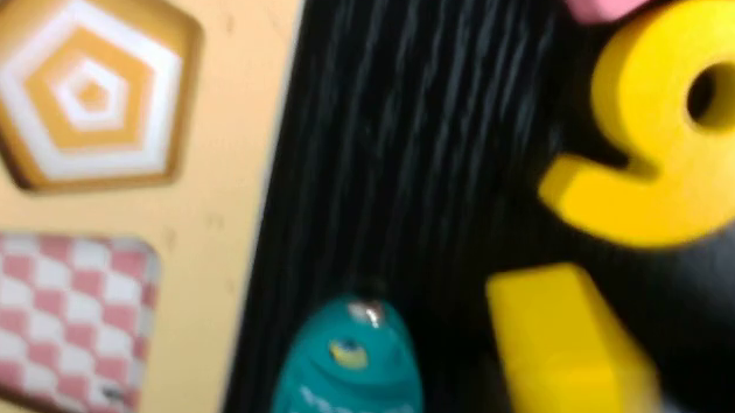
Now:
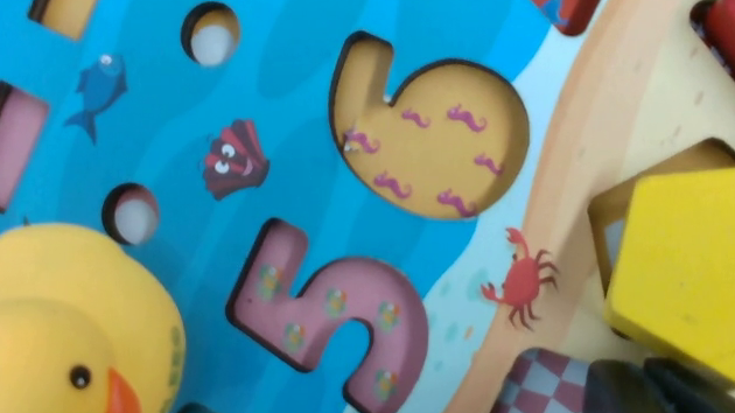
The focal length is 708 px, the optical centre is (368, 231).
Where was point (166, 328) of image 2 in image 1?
out of view
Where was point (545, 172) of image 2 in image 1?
out of view
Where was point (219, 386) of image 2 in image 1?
out of view
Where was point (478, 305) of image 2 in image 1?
out of view
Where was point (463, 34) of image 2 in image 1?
out of view
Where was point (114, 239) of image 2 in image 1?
out of view
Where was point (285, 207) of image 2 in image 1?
out of view
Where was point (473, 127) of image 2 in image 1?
out of view
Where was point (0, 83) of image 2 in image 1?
out of view
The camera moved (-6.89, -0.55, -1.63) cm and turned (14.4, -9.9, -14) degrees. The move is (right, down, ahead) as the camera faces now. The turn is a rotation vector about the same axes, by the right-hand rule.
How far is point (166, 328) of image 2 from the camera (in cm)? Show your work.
In image 1: out of view, so can't triangulate
Estimated depth ≈ 11.1 cm
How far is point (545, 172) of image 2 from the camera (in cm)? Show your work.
In image 1: out of view, so can't triangulate
Estimated depth ≈ 11.1 cm
